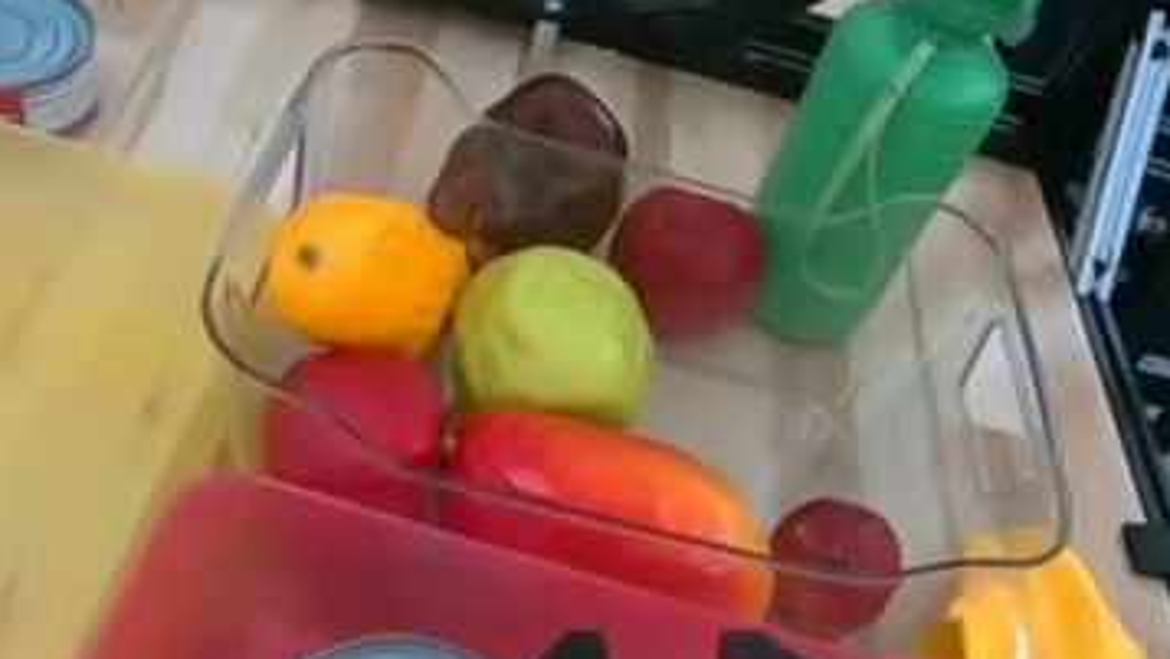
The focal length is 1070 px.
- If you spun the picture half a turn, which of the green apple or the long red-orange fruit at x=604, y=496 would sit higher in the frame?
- the long red-orange fruit
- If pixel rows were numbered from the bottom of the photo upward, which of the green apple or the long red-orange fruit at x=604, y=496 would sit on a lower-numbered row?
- the long red-orange fruit
